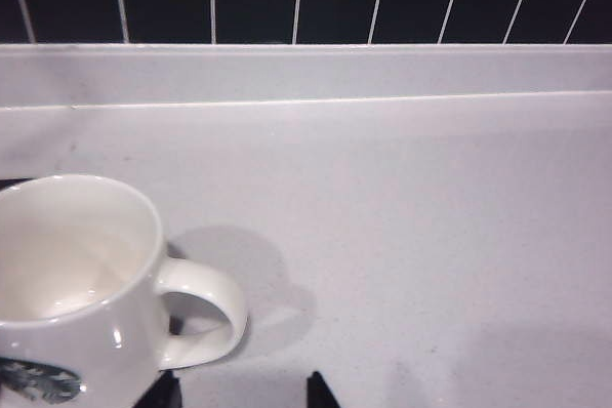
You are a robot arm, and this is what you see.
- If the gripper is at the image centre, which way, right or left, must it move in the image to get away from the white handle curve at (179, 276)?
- Right.
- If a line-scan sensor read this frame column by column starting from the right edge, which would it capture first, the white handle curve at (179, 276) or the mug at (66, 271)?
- The white handle curve.
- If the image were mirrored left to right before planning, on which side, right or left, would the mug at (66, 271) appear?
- Right.
